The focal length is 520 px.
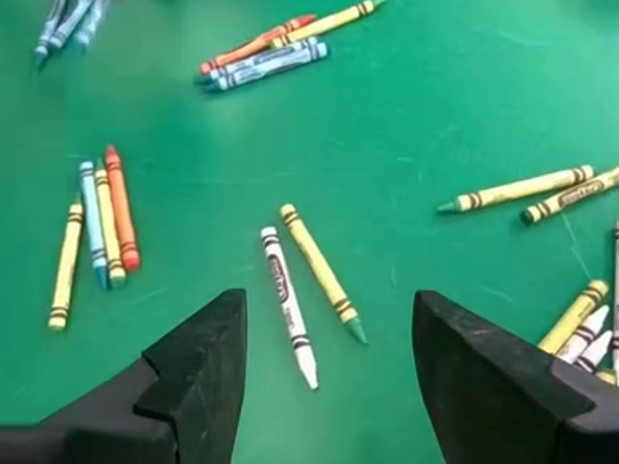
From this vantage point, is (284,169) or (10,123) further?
(10,123)

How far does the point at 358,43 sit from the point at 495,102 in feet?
0.336

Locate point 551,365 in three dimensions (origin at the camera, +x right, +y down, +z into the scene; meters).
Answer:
(0.034, 0.019, 0.075)

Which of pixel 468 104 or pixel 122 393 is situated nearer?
pixel 122 393

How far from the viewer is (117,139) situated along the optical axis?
1.127 feet

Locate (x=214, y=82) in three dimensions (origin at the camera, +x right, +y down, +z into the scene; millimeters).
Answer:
(-65, -103, 354)

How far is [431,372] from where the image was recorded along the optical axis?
0.097 meters

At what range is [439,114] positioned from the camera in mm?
330

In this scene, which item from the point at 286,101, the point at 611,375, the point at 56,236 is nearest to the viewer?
the point at 611,375

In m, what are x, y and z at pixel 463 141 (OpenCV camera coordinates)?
(0.093, -0.055, 0.319)

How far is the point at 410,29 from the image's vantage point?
0.365 metres

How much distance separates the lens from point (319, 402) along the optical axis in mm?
258

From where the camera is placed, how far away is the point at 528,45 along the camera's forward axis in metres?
0.348

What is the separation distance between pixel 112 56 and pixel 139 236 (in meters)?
0.157

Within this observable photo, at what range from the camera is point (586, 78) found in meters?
0.332

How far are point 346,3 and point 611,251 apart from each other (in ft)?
0.802

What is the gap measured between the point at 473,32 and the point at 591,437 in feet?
1.147

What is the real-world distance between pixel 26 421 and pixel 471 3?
385mm

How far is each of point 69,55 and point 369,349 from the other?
1.016ft

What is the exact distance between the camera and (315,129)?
0.333 meters

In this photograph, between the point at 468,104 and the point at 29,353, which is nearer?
the point at 29,353

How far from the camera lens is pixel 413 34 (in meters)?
0.362

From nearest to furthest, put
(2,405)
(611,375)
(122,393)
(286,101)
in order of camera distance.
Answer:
1. (122,393)
2. (611,375)
3. (2,405)
4. (286,101)
